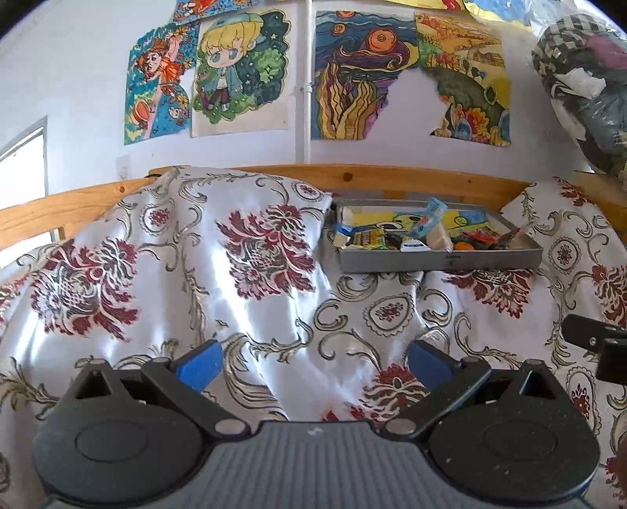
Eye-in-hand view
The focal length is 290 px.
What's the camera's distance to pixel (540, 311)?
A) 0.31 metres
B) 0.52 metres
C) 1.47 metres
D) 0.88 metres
A)
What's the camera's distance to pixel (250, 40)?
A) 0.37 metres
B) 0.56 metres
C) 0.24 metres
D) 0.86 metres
B)
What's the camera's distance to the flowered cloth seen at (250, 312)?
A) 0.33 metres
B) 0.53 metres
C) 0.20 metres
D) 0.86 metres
A)
